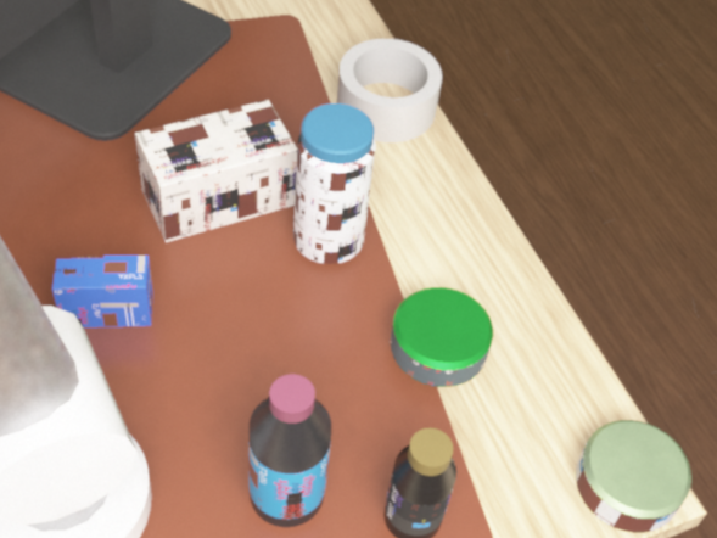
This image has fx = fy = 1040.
Query: Distance from the box seen at x=105, y=290 to the can seen at x=633, y=476?
a: 0.44 meters
b: 0.65 meters
Result: a: 0.44 meters
Query: Compared to the box seen at x=105, y=290, how much farther from the lens is the spot at x=673, y=65?
a: 0.88 meters
b: 1.70 meters
Result: b: 1.70 meters
Query: Tell me how far into the scene the bottle seen at x=289, y=453 sits, measured from the camera.
a: 1.11 meters
b: 0.71 meters
Result: b: 0.71 meters
Query: Distance from camera: which is greater, the spot at x=163, y=96 or the can seen at x=633, y=476?
a: the can seen at x=633, y=476
b: the spot at x=163, y=96
Result: b: the spot at x=163, y=96
Query: Depth estimate for the spot at x=289, y=201, please.
a: 7.00 meters
b: 0.98 meters
c: 1.89 meters
d: 3.64 meters
Result: b: 0.98 meters
Query: How far apart are the spot at x=673, y=65 and the spot at x=262, y=181 in real space, point to point?
a: 1.86 meters
b: 0.62 meters
c: 1.07 meters
Result: a: 1.86 meters
Query: Depth of the spot at x=262, y=181 from the viewer?
a: 1.46 meters
b: 0.94 meters
Result: b: 0.94 meters
Query: Please tell me the depth of the spot at x=292, y=130 as seen from the camera.
a: 1.50 meters
b: 1.05 meters
c: 2.14 meters
Result: b: 1.05 meters
